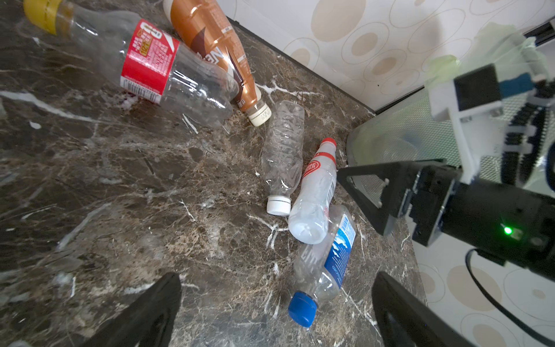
If this photo were flipped top-to-bottom, would the white bottle located at (309, 211) be to the right or left of the brown bottle located at (199, 20)? right
If the brown bottle located at (199, 20) and the white bottle located at (309, 211) are sorted by x with reverse=True, which ends up last, the white bottle located at (309, 211) or the brown bottle located at (199, 20)? the brown bottle
